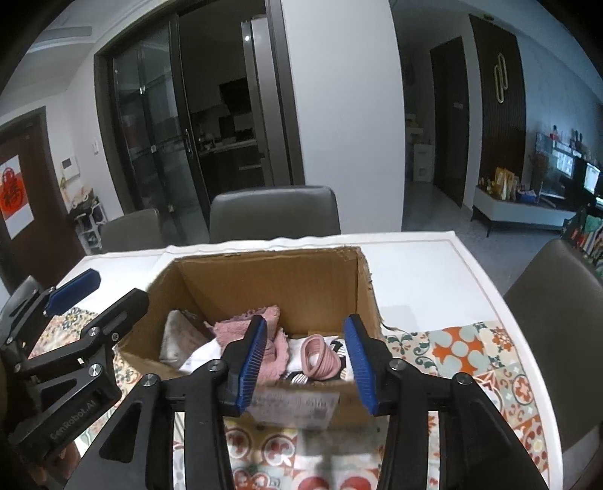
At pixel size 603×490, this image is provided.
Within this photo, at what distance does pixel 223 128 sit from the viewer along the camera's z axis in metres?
3.095

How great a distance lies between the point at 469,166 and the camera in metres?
1.875

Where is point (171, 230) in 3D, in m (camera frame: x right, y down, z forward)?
(-1.101, -0.245, 1.688)

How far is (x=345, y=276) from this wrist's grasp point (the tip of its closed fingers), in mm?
129

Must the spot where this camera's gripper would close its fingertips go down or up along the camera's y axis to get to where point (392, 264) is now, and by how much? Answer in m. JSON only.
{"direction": "up", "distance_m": 0.027}

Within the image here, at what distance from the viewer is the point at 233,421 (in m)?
0.224

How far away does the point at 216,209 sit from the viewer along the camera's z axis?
613mm

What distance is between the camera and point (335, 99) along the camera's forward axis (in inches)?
39.00

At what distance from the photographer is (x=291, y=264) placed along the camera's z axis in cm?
24.7

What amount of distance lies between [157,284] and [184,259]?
0.159 feet

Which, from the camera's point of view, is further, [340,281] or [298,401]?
[340,281]

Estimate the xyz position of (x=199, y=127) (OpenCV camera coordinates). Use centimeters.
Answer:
(-171.6, -215.3, 304.8)

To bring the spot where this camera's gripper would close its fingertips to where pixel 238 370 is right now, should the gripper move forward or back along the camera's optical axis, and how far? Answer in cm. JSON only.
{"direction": "back", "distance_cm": 5.3}

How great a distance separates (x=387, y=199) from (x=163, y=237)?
117.7cm

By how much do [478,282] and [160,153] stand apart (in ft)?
6.178

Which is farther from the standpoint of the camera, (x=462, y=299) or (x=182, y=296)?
(x=462, y=299)

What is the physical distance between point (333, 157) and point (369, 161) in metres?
0.199

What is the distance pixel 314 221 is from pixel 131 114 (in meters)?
1.765

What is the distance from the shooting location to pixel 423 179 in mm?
2920

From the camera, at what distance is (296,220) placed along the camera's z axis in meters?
0.580

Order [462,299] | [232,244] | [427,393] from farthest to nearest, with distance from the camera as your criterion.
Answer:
1. [232,244]
2. [462,299]
3. [427,393]

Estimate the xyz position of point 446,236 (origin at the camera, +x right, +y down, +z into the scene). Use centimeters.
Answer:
(35.3, -5.9, 49.9)

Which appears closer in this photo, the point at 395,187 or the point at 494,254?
the point at 395,187

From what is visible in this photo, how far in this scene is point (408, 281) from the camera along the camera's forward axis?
0.395 m

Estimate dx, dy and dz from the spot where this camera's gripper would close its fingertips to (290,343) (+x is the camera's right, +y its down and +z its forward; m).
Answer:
(-0.020, 0.074, 0.162)

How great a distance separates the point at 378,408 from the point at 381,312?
30.0 centimetres

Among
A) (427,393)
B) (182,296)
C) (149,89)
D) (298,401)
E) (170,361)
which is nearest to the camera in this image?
(427,393)
